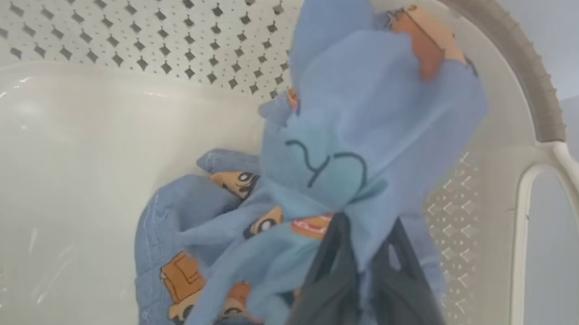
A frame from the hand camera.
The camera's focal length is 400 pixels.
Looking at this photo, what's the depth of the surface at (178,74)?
9.8 inches
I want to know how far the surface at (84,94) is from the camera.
10.2 inches
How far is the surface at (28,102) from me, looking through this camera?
10.0 inches
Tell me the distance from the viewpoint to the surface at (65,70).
9.9 inches
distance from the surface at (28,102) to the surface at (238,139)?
4.6 inches
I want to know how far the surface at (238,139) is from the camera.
10.9 inches
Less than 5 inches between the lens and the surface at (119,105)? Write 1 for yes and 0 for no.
0
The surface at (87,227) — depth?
10.1 inches
